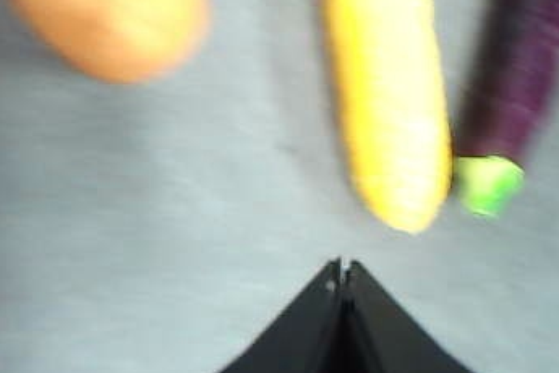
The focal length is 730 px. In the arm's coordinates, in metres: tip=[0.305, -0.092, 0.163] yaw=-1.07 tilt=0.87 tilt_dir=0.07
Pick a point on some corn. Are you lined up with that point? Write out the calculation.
Corn: at (386, 75)
Spot straight below the gripper: (153, 370)
Error right in the image ≈ 0.074 m
Error up in the image ≈ 0.114 m
Image right, in the arm's axes = (cos(yaw), sin(yaw)) = (cos(-1.07), sin(-1.07)) = (0.480, -0.877)
Image up, in the arm's axes = (-sin(yaw), cos(yaw)) = (0.877, 0.480)
Move = error right × image right + error up × image up = 0.074 × (0.480, -0.877) + 0.114 × (0.877, 0.480) = (0.135, -0.010) m
New position = tip + move = (0.305, -0.092) + (0.135, -0.010) = (0.440, -0.102) m
Distance to move = √(0.135² + (-0.010)²) = 0.135 m
Lined up (within 0.02 m)? 0.135 ≥ 0.02, so no
